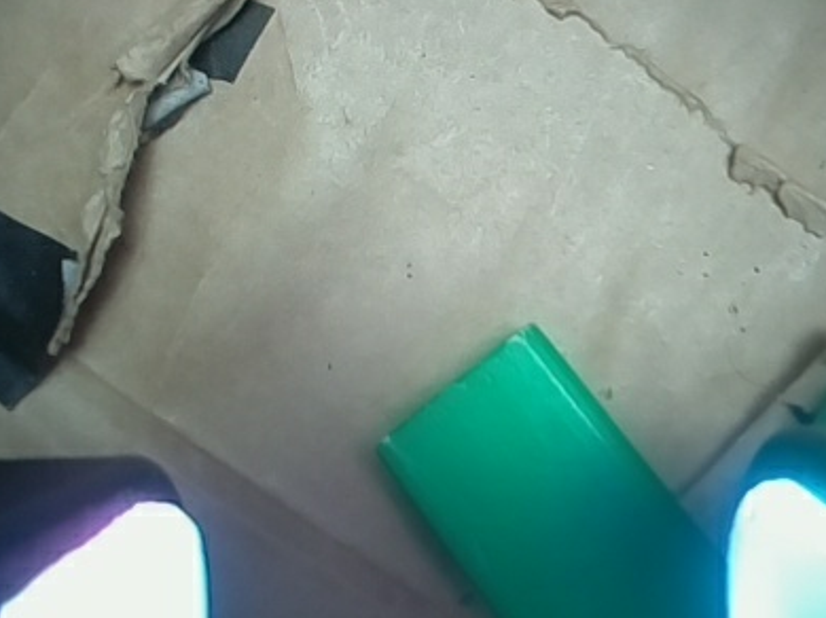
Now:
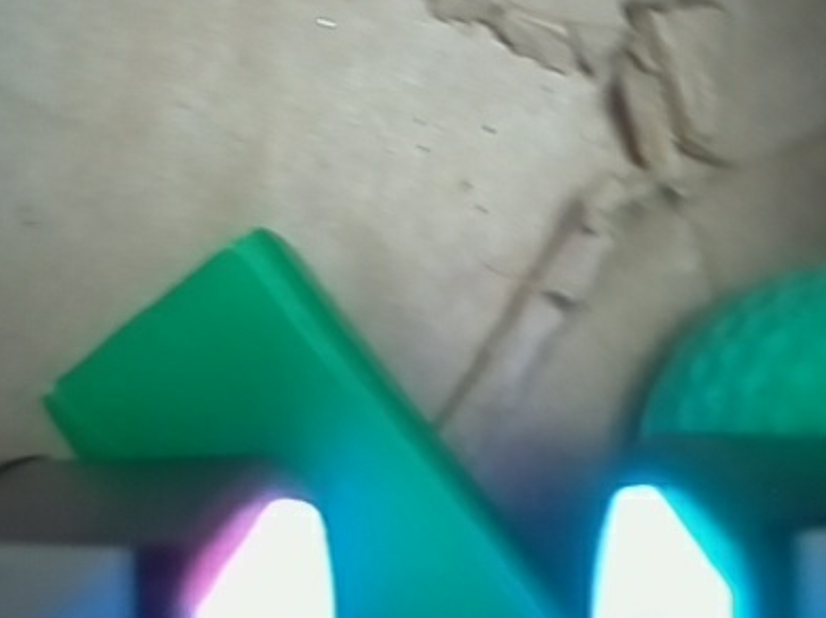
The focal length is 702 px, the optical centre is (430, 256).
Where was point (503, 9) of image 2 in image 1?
[783, 181]
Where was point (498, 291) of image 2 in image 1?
[743, 394]
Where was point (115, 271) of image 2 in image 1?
[466, 324]
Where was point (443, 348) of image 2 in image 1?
[697, 430]
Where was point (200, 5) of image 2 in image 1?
[561, 139]
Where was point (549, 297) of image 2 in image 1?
[789, 407]
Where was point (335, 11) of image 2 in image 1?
[657, 160]
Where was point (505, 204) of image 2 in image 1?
[759, 328]
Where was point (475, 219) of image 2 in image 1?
[735, 335]
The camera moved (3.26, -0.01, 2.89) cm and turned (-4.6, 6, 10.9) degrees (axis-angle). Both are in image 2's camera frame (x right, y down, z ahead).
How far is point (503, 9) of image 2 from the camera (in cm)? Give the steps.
In image 1: (783, 181)
Lens distortion: small
With the camera's turn undone = (783, 181) rotated by (4.6, -6, -10.9) degrees = (675, 71)
Parallax in x = 675 - 503 = 172 px
Pixels from centre = 675 - 430 = 245 px
Depth = (focal length * move right - pixels from centre * move ahead) / parallax = (702 * 3.26 - 245 * 2.89) / 172 = (2288.52 - 708.05) / 172 = 1580.47 / 172 = 9.2 cm
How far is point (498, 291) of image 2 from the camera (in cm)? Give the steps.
In image 1: (743, 394)
Lens distortion: small
With the camera's turn undone = (743, 394) rotated by (4.6, -6, -10.9) degrees = (670, 281)
Parallax in x = 670 - 498 = 172 px
Pixels from centre = 670 - 430 = 240 px
Depth = (focal length * move right - pixels from centre * move ahead) / parallax = (702 * 3.26 - 240 * 2.89) / 172 = (2288.52 - 693.6) / 172 = 1594.92 / 172 = 9.3 cm
